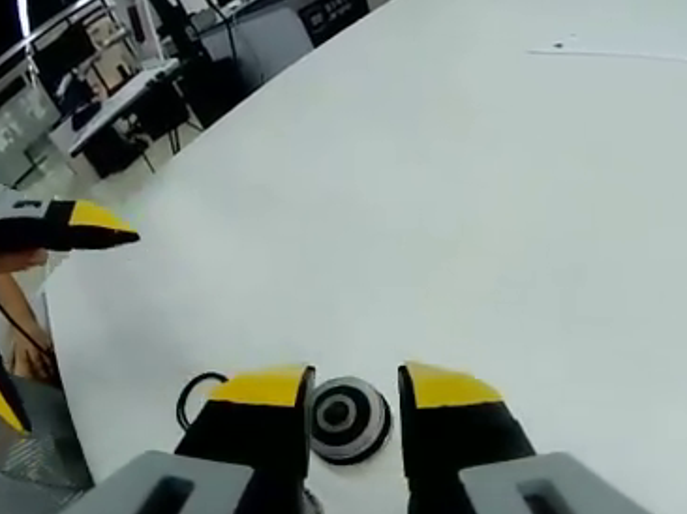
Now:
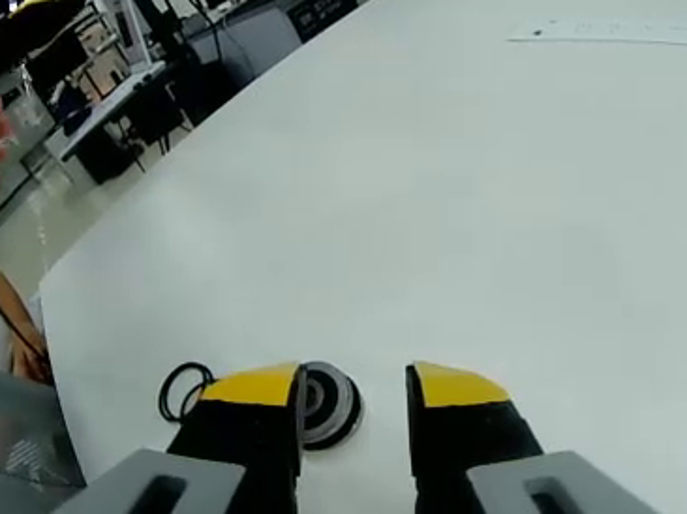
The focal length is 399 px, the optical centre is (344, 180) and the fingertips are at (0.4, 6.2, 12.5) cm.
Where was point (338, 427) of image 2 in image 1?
[369, 444]
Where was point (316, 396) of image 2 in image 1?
[348, 413]
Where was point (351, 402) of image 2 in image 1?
[383, 419]
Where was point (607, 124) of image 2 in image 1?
[624, 143]
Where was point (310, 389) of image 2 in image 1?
[340, 403]
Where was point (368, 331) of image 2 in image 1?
[373, 336]
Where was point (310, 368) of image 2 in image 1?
[338, 381]
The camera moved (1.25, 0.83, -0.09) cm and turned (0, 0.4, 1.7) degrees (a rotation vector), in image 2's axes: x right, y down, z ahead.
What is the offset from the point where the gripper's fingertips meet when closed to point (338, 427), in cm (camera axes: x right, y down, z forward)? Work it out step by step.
In image 1: (369, 444)
Lens distortion: too large to triangulate
Depth ≈ 14.8 cm
Right of the camera ≈ -0.3 cm
Down from the camera ≈ 10.6 cm
From the fingertips = (right, down, depth) − fingertips = (-0.3, 10.6, 14.8) − (0.4, 6.2, 12.5) = (-0.7, 4.4, 2.3) cm
Would the fingertips close on that exact spot? no
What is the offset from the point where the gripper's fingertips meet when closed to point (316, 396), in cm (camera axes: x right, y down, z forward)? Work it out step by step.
In image 1: (348, 413)
Lens distortion: too large to triangulate
Depth ≈ 15.8 cm
Right of the camera ≈ -1.3 cm
Down from the camera ≈ 9.6 cm
From the fingertips = (right, down, depth) − fingertips = (-1.3, 9.6, 15.8) − (0.4, 6.2, 12.5) = (-1.7, 3.4, 3.3) cm
Would the fingertips close on that exact spot? no
